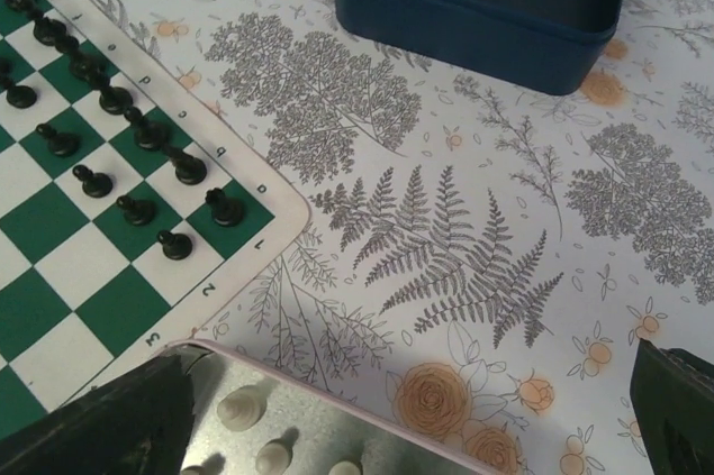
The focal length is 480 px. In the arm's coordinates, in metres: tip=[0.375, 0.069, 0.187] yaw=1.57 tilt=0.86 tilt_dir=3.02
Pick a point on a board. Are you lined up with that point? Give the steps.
Board: pixel (64, 298)
Spot straight below the gripper: (384, 403)
Error right in the image ≈ -0.176 m
Error up in the image ≈ 0.053 m
Image right, in the arm's axes = (cos(yaw), sin(yaw)) = (cos(1.57), sin(1.57)) = (0.001, 1.000)
Image up, in the arm's axes = (-sin(yaw), cos(yaw)) = (-1.000, 0.001)
Move = error right × image right + error up × image up = -0.176 × (0.001, 1.000) + 0.053 × (-1.000, 0.001) = (-0.053, -0.176) m
New position = tip + move = (0.375, 0.069) + (-0.053, -0.176) = (0.322, -0.107) m
Length of the move = √((-0.053)² + (-0.176)²) = 0.184 m
Lined up (within 0.02 m)? 0.184 ≥ 0.02, so no
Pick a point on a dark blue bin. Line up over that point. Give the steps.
Dark blue bin: pixel (514, 25)
Spot straight below the gripper: (384, 403)
Error right in the image ≈ 0.070 m
Error up in the image ≈ 0.208 m
Image right, in the arm's axes = (cos(yaw), sin(yaw)) = (cos(1.57), sin(1.57)) = (0.001, 1.000)
Image up, in the arm's axes = (-sin(yaw), cos(yaw)) = (-1.000, 0.001)
Move = error right × image right + error up × image up = 0.070 × (0.001, 1.000) + 0.208 × (-1.000, 0.001) = (-0.208, 0.070) m
New position = tip + move = (0.375, 0.069) + (-0.208, 0.070) = (0.167, 0.139) m
Length of the move = √((-0.208)² + 0.070²) = 0.219 m
Lined up before moving (within 0.02 m)? 0.219 ≥ 0.02, so no
